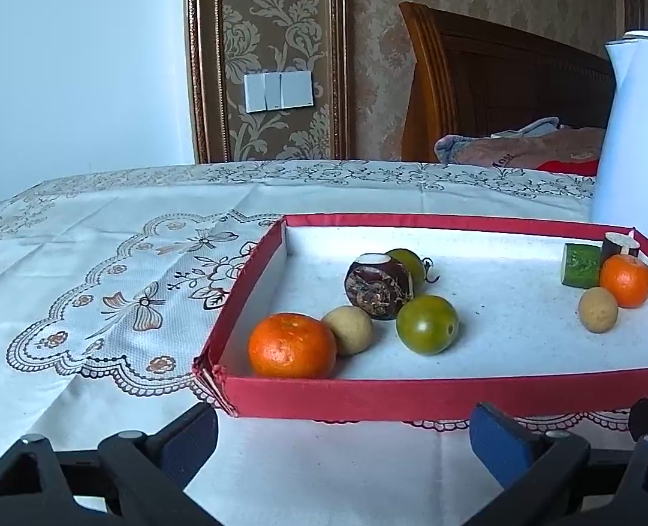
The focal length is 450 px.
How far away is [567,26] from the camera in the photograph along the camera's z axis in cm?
171.0

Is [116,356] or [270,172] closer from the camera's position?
[116,356]

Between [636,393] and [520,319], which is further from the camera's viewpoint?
[520,319]

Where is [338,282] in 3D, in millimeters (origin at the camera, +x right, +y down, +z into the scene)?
(11, 14, 332)

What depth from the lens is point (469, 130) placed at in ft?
4.255

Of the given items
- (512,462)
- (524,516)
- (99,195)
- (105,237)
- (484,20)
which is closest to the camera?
(524,516)

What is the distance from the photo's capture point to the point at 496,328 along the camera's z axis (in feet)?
0.893

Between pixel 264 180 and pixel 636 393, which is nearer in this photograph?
pixel 636 393

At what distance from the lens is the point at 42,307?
32.0 cm

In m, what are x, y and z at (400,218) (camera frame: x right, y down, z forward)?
(0.062, -0.037, 0.362)

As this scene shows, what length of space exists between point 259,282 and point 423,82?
110.1 cm

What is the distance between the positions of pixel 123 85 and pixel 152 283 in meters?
0.743

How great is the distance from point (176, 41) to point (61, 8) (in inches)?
11.53

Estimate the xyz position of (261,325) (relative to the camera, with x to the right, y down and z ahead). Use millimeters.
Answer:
(-32, 32, 230)

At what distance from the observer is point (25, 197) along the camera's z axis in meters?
0.659

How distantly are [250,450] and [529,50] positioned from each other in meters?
1.761

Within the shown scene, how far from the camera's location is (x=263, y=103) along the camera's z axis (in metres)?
1.006

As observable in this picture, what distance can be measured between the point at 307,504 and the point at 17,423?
17.4cm

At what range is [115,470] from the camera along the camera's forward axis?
7.1cm

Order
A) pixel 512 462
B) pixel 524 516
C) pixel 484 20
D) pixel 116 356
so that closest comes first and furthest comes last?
pixel 524 516
pixel 512 462
pixel 116 356
pixel 484 20

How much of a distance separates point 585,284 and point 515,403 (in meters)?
0.159

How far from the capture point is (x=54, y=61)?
0.793 m

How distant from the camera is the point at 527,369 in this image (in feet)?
0.766
